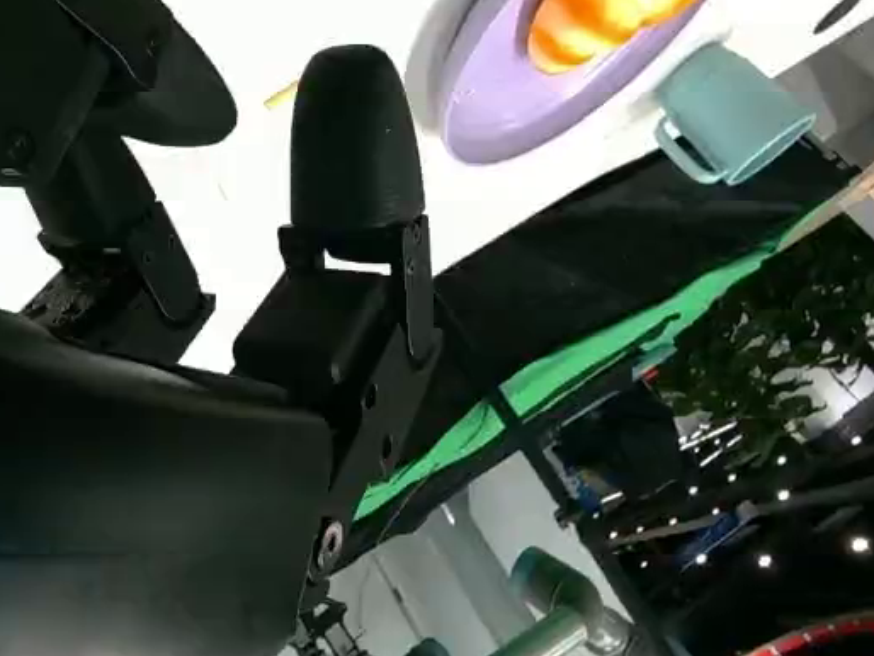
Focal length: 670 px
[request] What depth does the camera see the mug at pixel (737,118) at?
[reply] 50.3 centimetres
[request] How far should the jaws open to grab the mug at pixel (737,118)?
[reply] 10.8 centimetres
